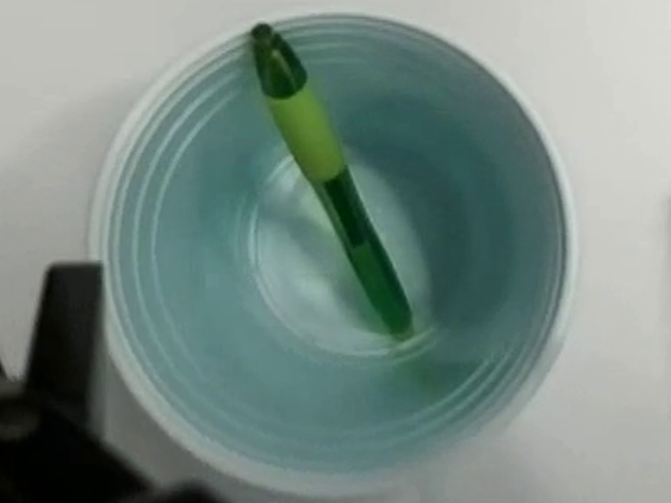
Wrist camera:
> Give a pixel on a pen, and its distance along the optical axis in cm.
(333, 182), 28.0 centimetres
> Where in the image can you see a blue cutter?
Blue cutter not found
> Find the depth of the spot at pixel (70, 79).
About 36.6 centimetres
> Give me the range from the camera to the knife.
Not visible
